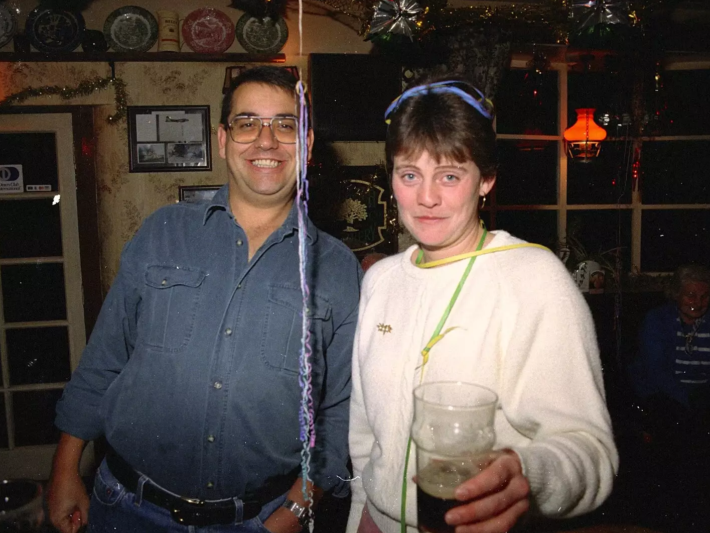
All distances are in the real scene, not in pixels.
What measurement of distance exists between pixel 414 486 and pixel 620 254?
4757mm

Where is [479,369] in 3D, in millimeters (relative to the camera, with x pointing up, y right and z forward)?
(-231, 279, 1091)

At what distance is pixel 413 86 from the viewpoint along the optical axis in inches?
51.2

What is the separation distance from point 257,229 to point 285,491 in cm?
87

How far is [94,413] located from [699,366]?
4049 mm

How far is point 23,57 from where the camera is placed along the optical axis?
380 centimetres

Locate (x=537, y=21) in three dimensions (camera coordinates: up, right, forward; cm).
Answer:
(182, 135, 361)

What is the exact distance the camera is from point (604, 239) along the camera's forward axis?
5.23m

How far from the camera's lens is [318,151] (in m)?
4.08

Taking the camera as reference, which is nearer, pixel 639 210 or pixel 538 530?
pixel 538 530

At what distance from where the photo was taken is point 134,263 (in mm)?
1681

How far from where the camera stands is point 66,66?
3.91 metres

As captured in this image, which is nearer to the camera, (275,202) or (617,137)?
(275,202)

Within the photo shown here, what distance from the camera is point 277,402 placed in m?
1.51

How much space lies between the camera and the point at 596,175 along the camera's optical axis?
5236 mm

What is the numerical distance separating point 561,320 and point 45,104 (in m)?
4.33

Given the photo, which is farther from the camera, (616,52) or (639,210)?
(639,210)

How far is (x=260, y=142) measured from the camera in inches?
61.9

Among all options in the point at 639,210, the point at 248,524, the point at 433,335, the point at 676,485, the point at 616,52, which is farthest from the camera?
the point at 639,210

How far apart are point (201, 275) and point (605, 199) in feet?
16.1

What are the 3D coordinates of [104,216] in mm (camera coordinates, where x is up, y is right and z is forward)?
(414, -2090, 4037)

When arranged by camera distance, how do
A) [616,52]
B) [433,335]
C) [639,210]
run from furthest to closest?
[639,210]
[616,52]
[433,335]

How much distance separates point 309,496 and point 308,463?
0.32ft
